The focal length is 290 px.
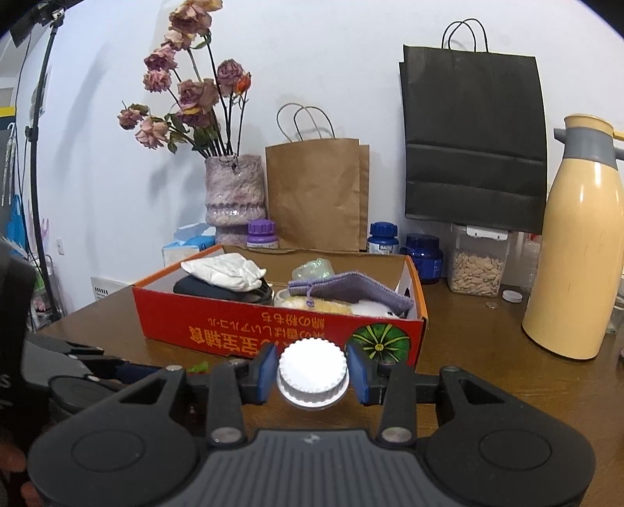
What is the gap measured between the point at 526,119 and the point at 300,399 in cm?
51.5

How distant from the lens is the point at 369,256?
0.448 m

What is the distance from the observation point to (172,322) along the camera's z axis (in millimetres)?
298

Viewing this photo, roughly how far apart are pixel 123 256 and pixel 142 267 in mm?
119

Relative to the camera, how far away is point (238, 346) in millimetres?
285

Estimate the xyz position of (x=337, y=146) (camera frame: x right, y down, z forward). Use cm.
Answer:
(4.6, -25.1, 49.7)

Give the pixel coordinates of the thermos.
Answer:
(577, 242)

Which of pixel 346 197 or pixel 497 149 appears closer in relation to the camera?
pixel 497 149

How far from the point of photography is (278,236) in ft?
1.981

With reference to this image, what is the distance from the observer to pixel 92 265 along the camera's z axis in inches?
40.11

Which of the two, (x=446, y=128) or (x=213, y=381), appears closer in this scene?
(x=213, y=381)

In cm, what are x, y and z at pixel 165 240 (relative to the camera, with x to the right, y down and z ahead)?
(-45.4, -12.7, 80.5)

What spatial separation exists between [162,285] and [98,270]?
991 mm

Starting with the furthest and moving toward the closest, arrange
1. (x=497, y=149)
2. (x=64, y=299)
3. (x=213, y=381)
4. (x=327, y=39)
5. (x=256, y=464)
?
(x=64, y=299) > (x=327, y=39) > (x=497, y=149) > (x=213, y=381) > (x=256, y=464)

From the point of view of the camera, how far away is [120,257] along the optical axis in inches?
36.16

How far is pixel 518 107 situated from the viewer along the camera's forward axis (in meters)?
0.321

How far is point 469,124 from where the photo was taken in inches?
14.67

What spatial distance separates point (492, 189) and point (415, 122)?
0.168 meters
